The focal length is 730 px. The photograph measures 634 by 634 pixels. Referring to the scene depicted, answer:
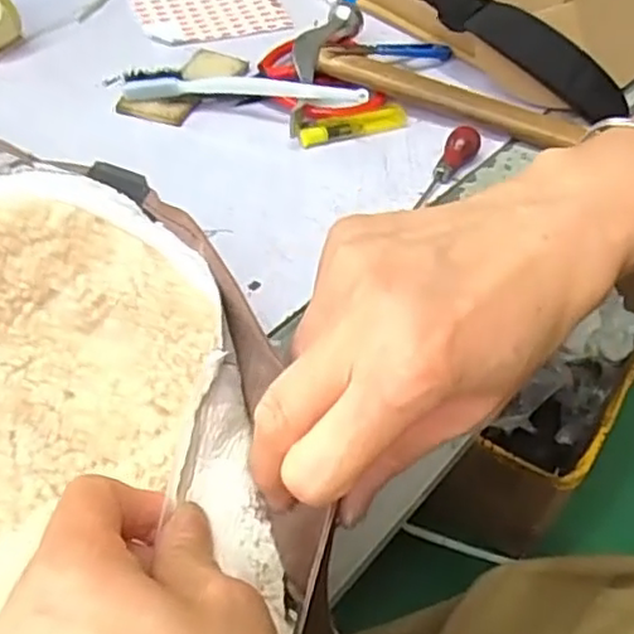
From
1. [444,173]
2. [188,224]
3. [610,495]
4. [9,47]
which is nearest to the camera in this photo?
[188,224]

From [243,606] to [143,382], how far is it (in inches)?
4.89

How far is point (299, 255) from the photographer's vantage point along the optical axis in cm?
42.2

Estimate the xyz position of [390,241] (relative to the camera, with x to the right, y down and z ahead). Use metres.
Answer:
(0.023, -0.024, 0.226)

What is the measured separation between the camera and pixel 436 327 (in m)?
0.21

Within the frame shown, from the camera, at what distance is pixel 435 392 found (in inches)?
8.01

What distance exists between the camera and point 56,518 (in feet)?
0.68

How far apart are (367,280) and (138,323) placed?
121mm

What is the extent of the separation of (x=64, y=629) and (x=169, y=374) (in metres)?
0.12

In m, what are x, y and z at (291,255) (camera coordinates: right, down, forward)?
(-0.014, -0.036, 0.422)

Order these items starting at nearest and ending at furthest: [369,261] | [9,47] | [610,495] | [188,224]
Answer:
[369,261] < [188,224] < [9,47] < [610,495]

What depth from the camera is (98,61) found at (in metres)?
0.54

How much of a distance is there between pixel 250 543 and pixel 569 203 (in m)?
0.16

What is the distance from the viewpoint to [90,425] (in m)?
0.30

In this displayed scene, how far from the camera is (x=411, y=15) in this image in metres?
0.58

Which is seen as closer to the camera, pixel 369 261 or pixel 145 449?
pixel 369 261

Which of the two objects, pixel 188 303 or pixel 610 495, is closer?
pixel 188 303

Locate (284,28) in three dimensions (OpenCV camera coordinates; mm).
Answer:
(-27, -237, 585)

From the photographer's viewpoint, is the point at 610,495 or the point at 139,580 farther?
the point at 610,495

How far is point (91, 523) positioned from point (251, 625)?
0.05 meters

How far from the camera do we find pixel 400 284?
0.21 metres

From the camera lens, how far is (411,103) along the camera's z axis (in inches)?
19.91

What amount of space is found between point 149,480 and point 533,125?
0.35 metres
